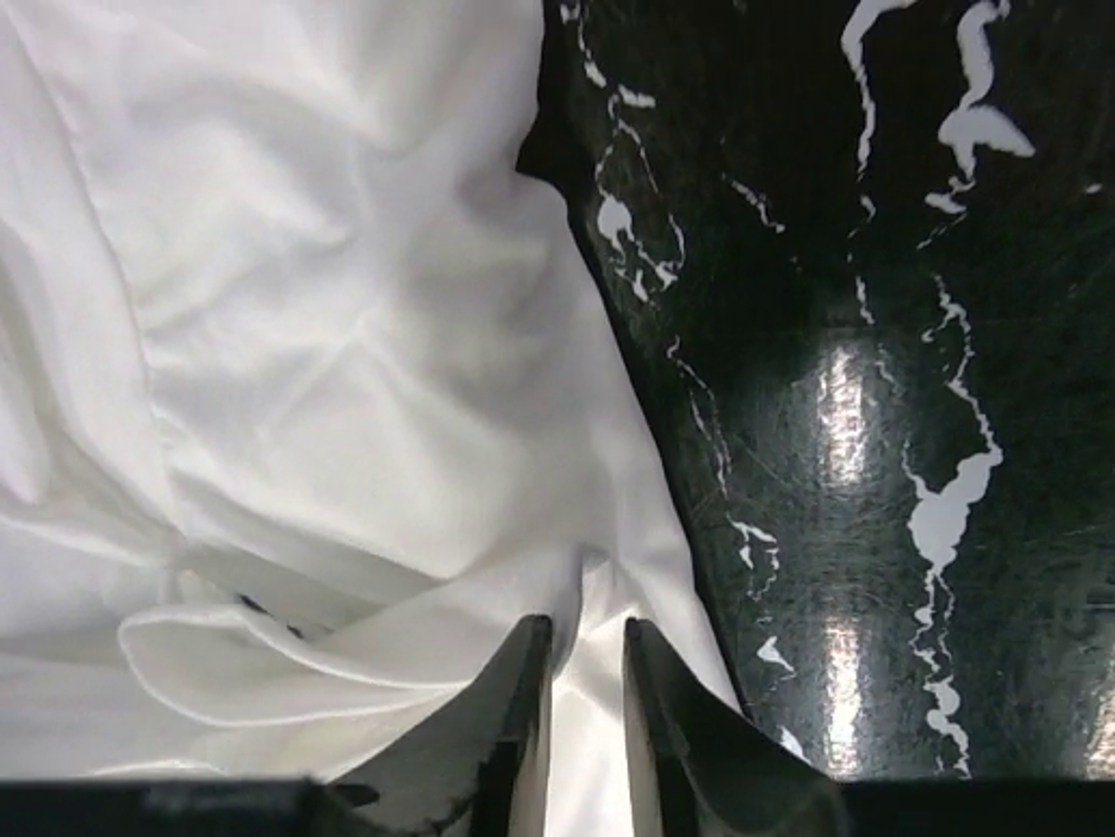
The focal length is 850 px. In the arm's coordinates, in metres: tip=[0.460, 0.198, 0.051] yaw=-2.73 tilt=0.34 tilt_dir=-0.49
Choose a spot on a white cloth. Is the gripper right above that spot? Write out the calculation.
White cloth: at (249, 324)
Where the gripper would land: (615, 544)
Gap right in the picture ≈ -0.065 m
Gap up in the picture ≈ 0.045 m
Picture right, in the arm's axes = (cos(yaw), sin(yaw)) = (cos(-2.73), sin(-2.73)) = (-0.916, -0.400)
Picture up, in the arm's axes = (-sin(yaw), cos(yaw)) = (0.400, -0.916)
Move = gap right · picture right + gap up · picture up = -0.065 · (-0.916, -0.400) + 0.045 · (0.400, -0.916) = (0.078, -0.015) m
Goal = tip + move = (0.460, 0.198) + (0.078, -0.015) = (0.538, 0.183) m
Distance to move = √(0.078² + (-0.015)²) = 0.079 m
Lined up (within 0.02 m)? 0.079 ≥ 0.02, so no
